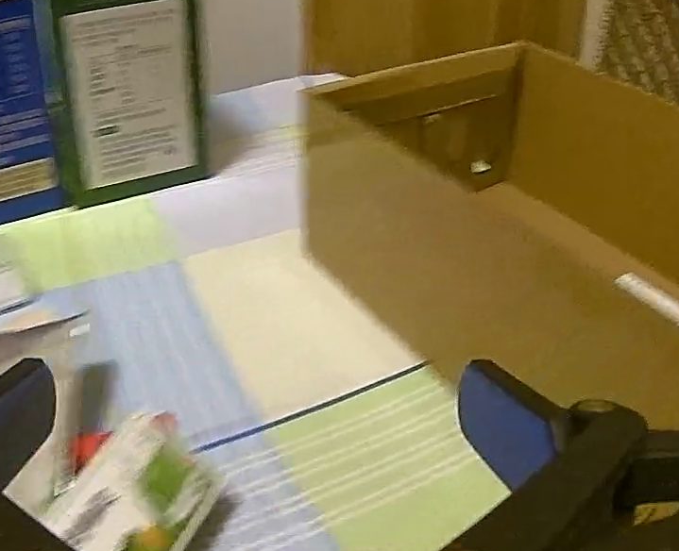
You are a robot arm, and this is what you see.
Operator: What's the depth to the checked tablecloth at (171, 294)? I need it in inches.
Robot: 18.7
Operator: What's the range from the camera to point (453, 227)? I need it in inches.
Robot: 14.0
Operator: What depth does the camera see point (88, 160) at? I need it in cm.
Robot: 53.6
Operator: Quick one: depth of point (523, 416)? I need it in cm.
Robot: 11.5
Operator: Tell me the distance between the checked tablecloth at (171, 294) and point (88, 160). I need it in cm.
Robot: 14.9
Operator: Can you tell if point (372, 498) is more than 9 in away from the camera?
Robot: Yep.
